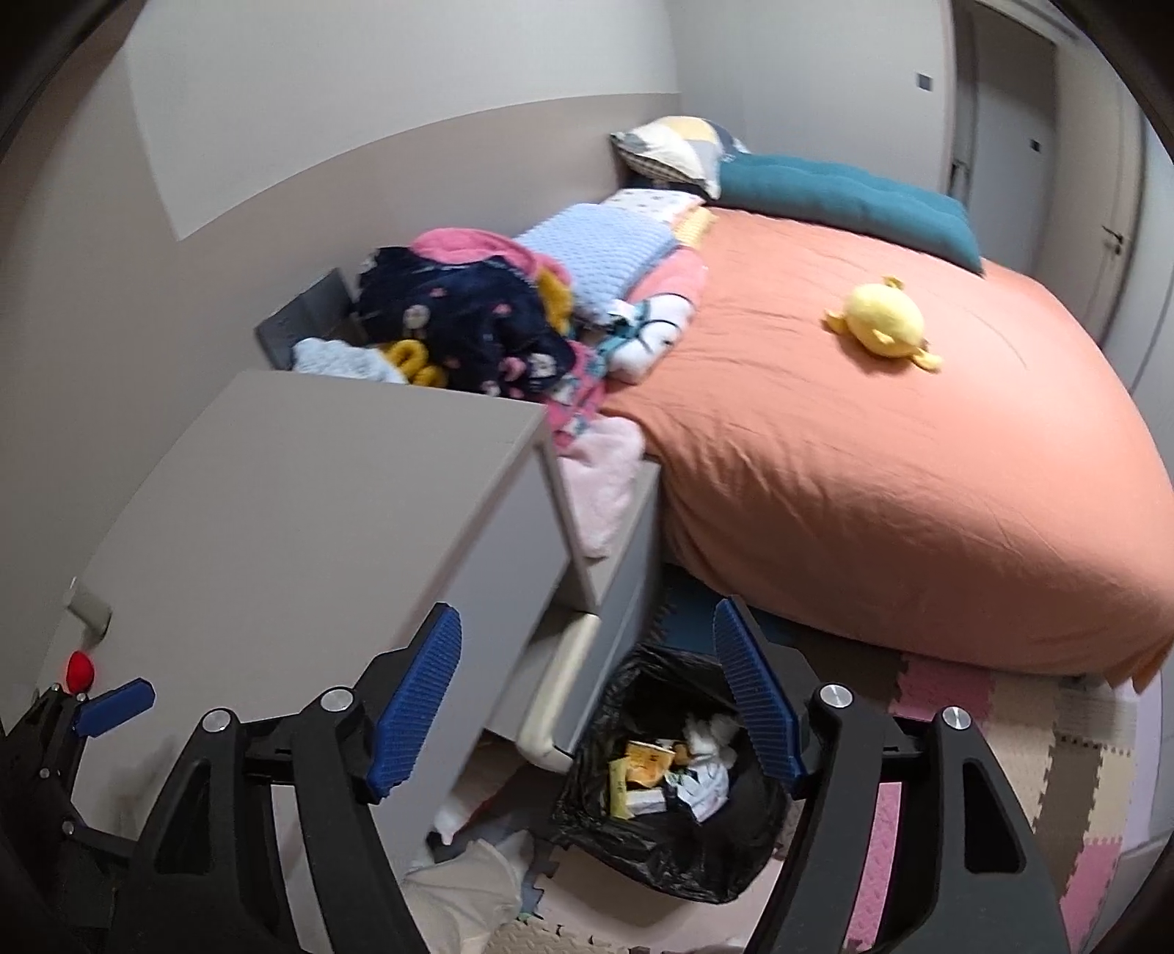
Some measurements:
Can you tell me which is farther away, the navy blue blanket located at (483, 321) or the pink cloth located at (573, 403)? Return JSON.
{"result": "pink cloth"}
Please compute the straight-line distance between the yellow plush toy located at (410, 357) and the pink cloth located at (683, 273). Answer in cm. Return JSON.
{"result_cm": 64.0}
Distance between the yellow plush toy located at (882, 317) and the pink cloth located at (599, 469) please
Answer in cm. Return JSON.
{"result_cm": 65.0}
